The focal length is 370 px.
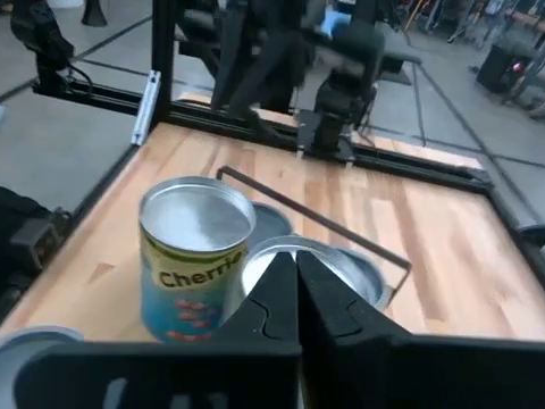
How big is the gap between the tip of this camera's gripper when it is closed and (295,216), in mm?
529

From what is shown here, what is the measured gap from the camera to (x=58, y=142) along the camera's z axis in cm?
217.7

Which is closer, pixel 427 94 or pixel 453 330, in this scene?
pixel 453 330

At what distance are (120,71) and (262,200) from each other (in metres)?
3.134

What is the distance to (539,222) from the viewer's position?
102.87 inches

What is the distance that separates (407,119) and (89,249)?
3.626 m

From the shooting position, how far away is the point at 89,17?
13.402 ft

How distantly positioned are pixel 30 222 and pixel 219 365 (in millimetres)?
487

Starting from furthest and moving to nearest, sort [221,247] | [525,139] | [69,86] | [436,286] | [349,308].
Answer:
[525,139] → [69,86] → [436,286] → [221,247] → [349,308]

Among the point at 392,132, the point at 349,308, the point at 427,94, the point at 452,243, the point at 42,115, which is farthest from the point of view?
the point at 427,94

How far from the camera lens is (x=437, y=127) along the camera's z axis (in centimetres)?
363.8

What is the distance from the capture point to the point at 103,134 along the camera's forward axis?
2.351 m

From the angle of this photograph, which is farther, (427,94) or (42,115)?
(427,94)

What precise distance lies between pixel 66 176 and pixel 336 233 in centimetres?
181.4

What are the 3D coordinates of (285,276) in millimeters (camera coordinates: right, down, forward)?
(3, 17, 87)

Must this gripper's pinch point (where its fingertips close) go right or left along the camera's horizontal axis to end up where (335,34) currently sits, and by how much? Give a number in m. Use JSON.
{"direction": "right", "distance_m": 0.049}

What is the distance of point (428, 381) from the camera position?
0.039 metres

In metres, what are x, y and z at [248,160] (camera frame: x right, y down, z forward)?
(-0.050, -0.089, 0.752)

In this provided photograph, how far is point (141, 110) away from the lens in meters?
0.724

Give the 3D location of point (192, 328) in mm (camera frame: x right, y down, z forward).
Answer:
(-52, 81, 237)

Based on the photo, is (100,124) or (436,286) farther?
(100,124)

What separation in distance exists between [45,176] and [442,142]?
10.266 feet

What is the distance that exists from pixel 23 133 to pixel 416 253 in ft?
7.916

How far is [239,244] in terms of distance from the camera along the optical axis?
204mm

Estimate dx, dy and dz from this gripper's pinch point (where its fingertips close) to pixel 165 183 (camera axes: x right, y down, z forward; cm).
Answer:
(-7.4, -3.3, 12.2)

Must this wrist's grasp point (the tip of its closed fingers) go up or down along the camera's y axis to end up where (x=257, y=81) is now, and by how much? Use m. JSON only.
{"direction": "up", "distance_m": 0.117}

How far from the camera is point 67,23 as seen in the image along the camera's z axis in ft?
12.973
